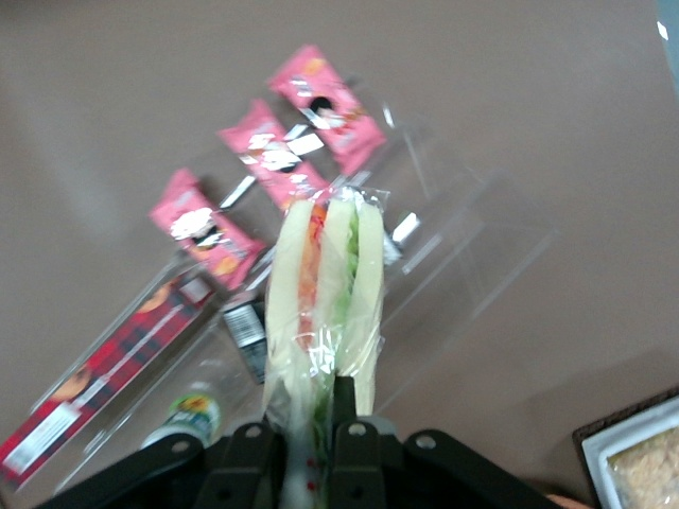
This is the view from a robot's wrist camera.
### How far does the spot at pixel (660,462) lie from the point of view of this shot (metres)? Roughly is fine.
Roughly 0.48 metres.

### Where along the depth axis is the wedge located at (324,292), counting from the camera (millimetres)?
Estimated at 164 millimetres.

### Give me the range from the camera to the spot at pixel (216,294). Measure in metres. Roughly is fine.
Somewhere near 0.47 metres.

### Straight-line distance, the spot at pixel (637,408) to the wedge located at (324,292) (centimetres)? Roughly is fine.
Roughly 57 centimetres in a straight line.

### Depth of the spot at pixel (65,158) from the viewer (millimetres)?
Looks like 454 millimetres.

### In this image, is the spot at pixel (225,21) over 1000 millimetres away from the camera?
no

